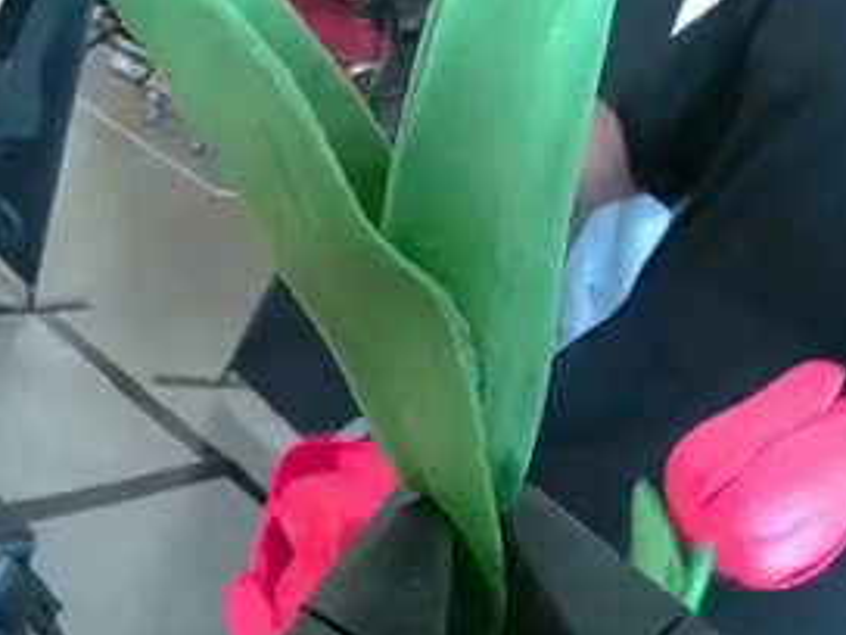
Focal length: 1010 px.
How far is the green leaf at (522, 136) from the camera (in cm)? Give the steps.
Real size ≈ 1.9 cm
Edge pixels: (407, 113), (586, 150)
Size in pixels = √((586 − 407)² + (150 − 113)²) = 183 px
Distance = focal length × real size ÷ size in pixels = 1010 × 1.9 ÷ 183 = 10.5 cm
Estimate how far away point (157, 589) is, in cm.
200.4
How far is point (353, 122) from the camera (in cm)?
10.3
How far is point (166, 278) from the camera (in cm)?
350.4
